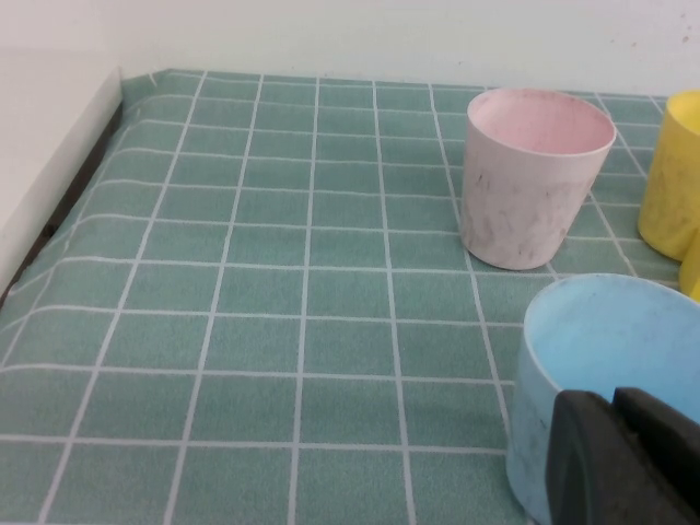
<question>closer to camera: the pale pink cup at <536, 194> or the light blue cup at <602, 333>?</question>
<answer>The light blue cup</answer>
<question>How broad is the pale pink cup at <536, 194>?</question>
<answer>Approx. 6.9 centimetres</answer>
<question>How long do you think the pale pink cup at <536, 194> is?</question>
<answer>Approx. 10.3 centimetres</answer>
